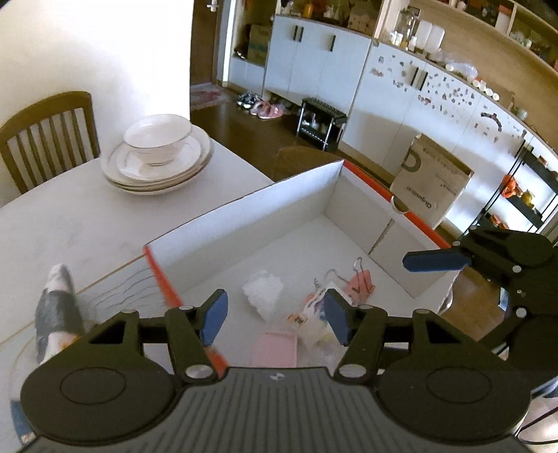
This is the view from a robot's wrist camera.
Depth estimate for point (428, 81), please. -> 123.6 cm
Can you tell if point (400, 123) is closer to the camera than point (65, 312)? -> no
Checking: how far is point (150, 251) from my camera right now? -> 20.6 cm
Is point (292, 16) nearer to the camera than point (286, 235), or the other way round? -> point (286, 235)
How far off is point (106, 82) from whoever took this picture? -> 76.0 cm
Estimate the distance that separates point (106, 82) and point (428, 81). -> 175.3 cm
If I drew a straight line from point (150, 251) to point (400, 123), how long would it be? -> 180.7 cm
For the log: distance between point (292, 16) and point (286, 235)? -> 225.0 cm
